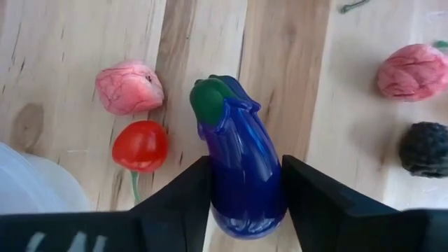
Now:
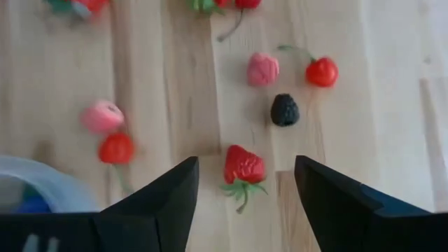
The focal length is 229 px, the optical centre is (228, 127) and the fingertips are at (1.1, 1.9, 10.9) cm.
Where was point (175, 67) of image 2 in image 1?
[261, 36]
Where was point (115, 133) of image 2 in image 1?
[145, 118]
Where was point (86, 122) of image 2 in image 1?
[103, 90]
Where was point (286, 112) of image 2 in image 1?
[435, 153]
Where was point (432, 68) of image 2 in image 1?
out of view
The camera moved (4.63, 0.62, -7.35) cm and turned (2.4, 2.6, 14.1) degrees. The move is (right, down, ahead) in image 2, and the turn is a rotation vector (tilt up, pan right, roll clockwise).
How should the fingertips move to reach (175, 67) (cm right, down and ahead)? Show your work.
Match in image 1: (261, 36)
Lens distortion: small
With the camera's turn undone = (261, 36) rotated by (-2.4, -2.6, -14.1) degrees = (229, 43)
Shift in x = 229 - 175 = 54 px
Pixels from centre = 229 - 228 = 1 px
Depth = (focal length × move right - pixels from centre × move ahead) / shift = (229 × 4.63 - 1 × (-7.35)) / 54 = (1060.27 - (-7.35)) / 54 = 1067.62 / 54 = 19.8 cm
Right of the camera = (x - centre x) × depth / focal length = (175 - 228) × 19.8 / 229 = -4.6 cm
Down from the camera = (y - centre y) × depth / focal length = (67 - 127) × 19.8 / 229 = -5.2 cm
Offset = (right, down, depth) - fingertips = (-4.6, -5.2, 19.8) - (1.1, 1.9, 10.9) = (-5.7, -7.1, 8.9) cm
Between the fingers? no
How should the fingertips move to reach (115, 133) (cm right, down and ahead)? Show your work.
Match in image 1: (145, 118)
Lens distortion: small
With the camera's turn undone = (145, 118) rotated by (-2.4, -2.6, -14.1) degrees = (135, 150)
Shift in x = 135 - 115 = 20 px
Pixels from centre = 135 - 228 = -93 px
Depth = (focal length × move right - pixels from centre × move ahead) / shift = (229 × 4.63 - (-93) × (-7.35)) / 20 = (1060.27 - 683.55) / 20 = 376.72 / 20 = 18.8 cm
Right of the camera = (x - centre x) × depth / focal length = (115 - 228) × 18.8 / 229 = -9.3 cm
Down from the camera = (y - centre y) × depth / focal length = (133 - 127) × 18.8 / 229 = 0.5 cm
Offset = (right, down, depth) - fingertips = (-9.3, 0.5, 18.8) - (1.1, 1.9, 10.9) = (-10.4, -1.4, 7.9) cm
Between the fingers? no
